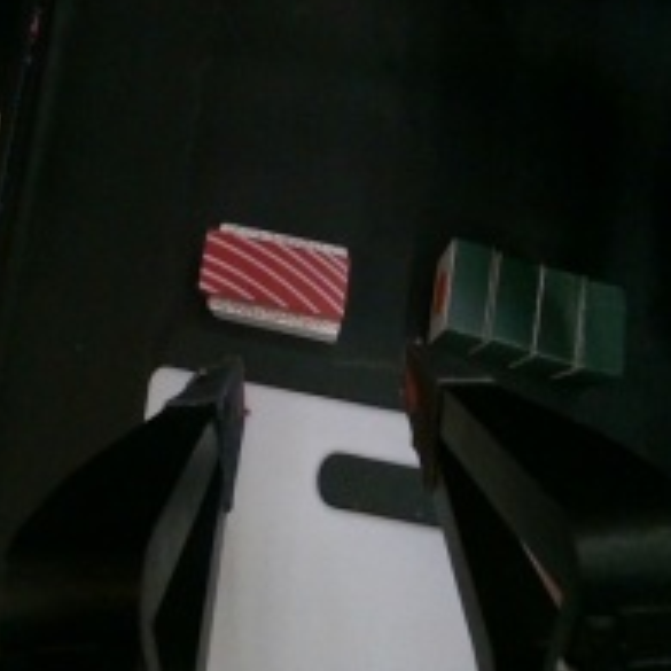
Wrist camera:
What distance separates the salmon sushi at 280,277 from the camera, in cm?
28.1 cm

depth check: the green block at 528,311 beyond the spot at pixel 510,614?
yes

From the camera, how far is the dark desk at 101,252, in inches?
12.0 in

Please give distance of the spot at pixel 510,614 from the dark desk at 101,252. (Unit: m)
0.270 m

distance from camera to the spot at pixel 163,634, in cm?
10.3 cm

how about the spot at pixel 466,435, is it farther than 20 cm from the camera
no

